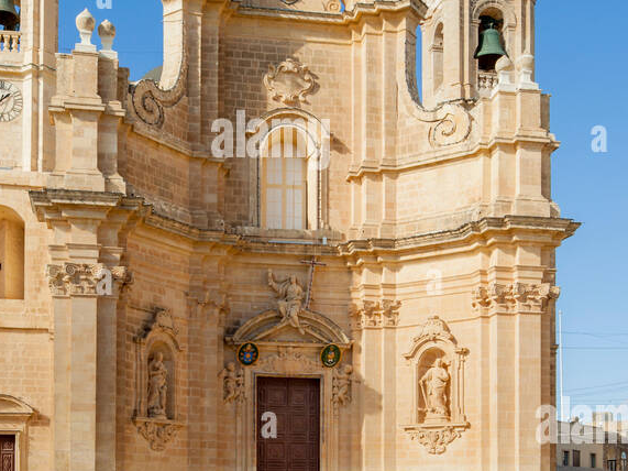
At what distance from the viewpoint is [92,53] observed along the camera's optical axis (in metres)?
27.0

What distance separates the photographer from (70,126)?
26.8 meters

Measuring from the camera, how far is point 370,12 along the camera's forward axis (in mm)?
31590

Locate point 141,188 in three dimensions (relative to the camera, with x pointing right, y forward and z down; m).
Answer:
(-3.99, 28.53, -1.08)

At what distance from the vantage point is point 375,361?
102 ft

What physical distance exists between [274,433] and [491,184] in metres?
8.09

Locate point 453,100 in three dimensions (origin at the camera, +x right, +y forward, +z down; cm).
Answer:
(355, 3162, -344)

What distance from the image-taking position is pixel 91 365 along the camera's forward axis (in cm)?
2569

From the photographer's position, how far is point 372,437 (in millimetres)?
30718

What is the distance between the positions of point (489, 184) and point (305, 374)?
6559 mm

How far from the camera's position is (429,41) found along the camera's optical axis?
42330mm

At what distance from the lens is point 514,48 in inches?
1583

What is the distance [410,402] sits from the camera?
30.4 metres

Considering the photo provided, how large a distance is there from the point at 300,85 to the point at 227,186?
323cm

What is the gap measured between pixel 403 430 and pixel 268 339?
3956 millimetres

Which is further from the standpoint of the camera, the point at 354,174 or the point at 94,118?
the point at 354,174

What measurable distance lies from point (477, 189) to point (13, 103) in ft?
62.4

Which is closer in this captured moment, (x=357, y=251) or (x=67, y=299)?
(x=67, y=299)

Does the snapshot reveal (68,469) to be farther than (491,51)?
No

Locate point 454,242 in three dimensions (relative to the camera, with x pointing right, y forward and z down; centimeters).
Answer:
(335, 2971, 16)

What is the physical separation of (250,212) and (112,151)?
5547mm
